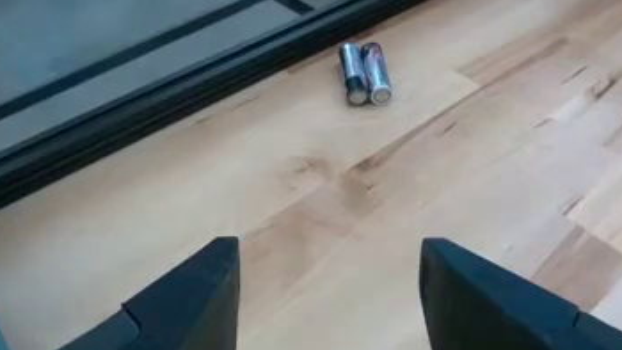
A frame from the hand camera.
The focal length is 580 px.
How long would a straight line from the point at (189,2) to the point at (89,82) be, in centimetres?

Straight line: 54.3 cm.

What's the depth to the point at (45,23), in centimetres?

Approximately 200.2 cm.

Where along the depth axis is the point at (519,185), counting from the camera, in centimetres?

It's roughly 30.7 cm from the lens.

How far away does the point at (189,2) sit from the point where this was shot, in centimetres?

That's 209.4 cm.

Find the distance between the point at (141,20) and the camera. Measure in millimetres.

It's 2006 mm away.

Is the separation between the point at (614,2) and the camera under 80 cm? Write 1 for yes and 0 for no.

1

